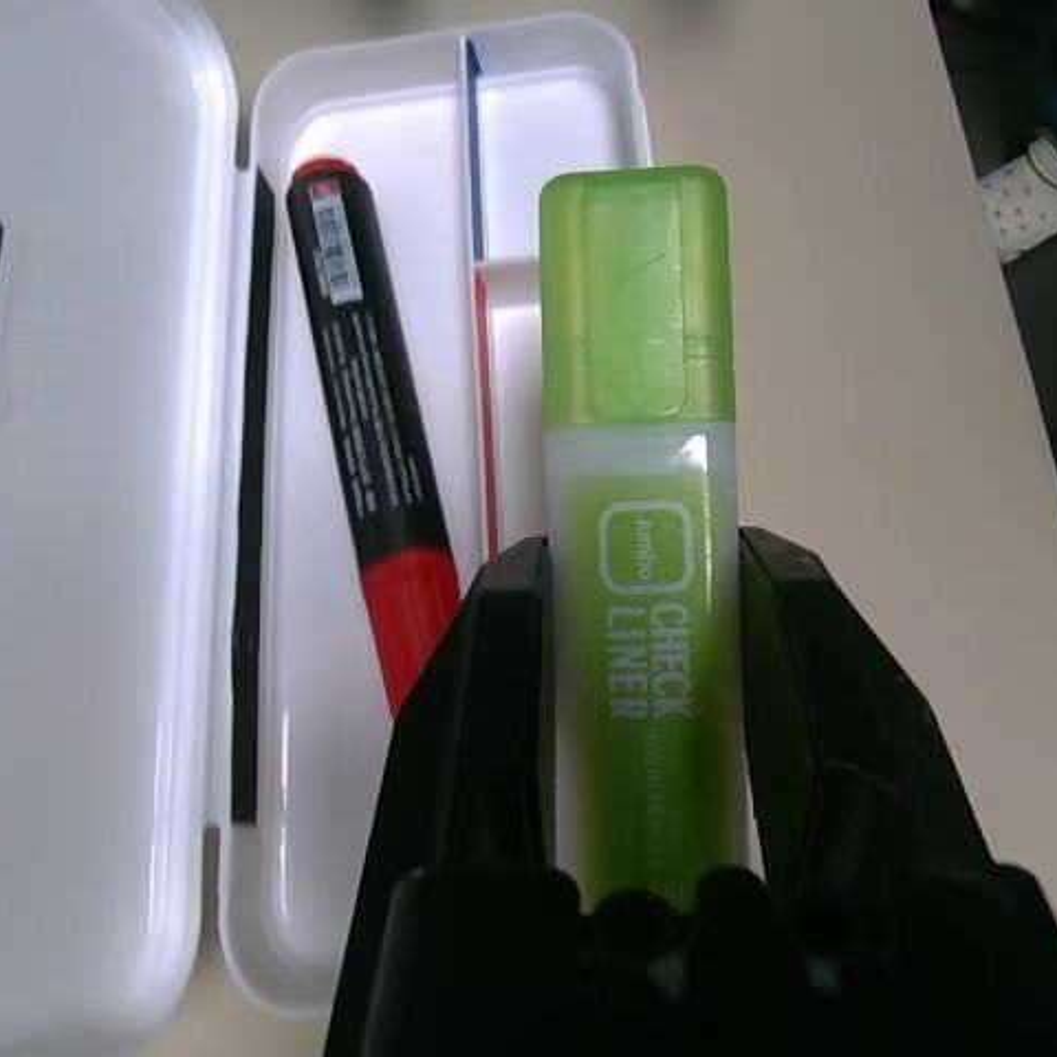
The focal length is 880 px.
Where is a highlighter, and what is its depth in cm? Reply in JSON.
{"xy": [635, 476], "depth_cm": 10.6}
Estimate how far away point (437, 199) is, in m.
0.196
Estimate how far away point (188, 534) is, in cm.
16.4
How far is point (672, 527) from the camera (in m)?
0.106
